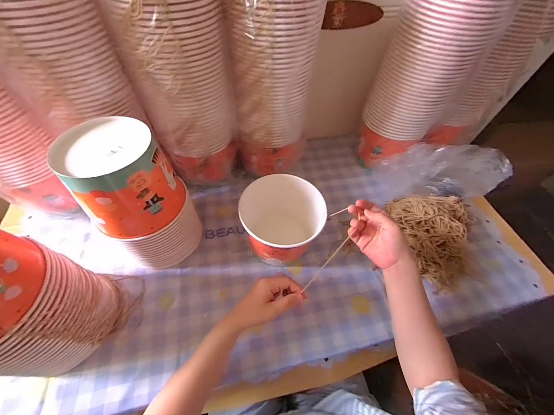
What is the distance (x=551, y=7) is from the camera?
41.7cm

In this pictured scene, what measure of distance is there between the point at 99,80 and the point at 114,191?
0.620ft

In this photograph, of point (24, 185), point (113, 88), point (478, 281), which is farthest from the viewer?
point (478, 281)

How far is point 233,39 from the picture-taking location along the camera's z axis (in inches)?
15.12

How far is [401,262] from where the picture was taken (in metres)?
0.382

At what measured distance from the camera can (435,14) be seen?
397mm

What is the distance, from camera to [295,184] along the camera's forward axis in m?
0.505

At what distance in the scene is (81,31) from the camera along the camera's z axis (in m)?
0.332

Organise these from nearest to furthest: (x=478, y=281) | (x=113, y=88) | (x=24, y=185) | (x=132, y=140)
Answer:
(x=132, y=140) → (x=113, y=88) → (x=24, y=185) → (x=478, y=281)

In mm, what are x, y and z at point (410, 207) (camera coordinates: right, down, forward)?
(312, -1, 556)

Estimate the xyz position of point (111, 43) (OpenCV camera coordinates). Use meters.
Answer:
(-0.254, -0.252, 0.364)

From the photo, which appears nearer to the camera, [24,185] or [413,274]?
[413,274]

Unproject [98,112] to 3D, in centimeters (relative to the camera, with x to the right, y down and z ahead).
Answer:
(-30.5, -16.2, 40.8)

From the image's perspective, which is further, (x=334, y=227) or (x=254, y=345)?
(x=334, y=227)

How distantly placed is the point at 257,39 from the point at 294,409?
2.214 ft

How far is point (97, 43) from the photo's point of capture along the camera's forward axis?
353 millimetres

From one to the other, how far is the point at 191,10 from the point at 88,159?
25.5cm

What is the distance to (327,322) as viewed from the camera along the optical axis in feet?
1.531

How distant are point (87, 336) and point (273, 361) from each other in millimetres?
308

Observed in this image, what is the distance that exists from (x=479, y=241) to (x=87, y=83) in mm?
894

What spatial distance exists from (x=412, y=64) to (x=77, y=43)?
1.853 feet

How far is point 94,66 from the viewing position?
36.3 centimetres
